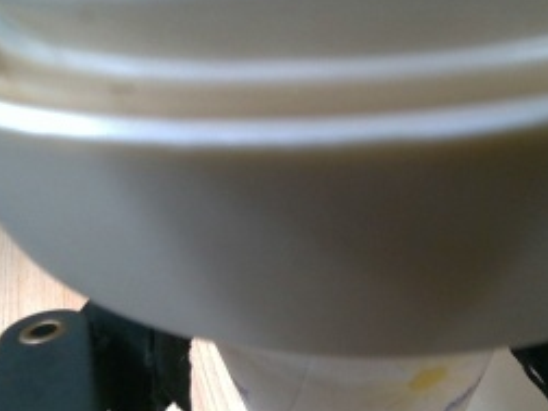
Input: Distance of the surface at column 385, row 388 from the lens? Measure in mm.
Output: Maybe 72 mm.
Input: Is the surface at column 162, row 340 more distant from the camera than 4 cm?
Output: yes
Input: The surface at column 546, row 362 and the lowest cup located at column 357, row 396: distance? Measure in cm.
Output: Close to 3.5 cm.
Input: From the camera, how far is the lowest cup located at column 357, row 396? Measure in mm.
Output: I'd say 74 mm.
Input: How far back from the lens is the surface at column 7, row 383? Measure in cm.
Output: Its depth is about 6.1 cm.
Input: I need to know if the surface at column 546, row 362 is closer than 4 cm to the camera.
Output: no
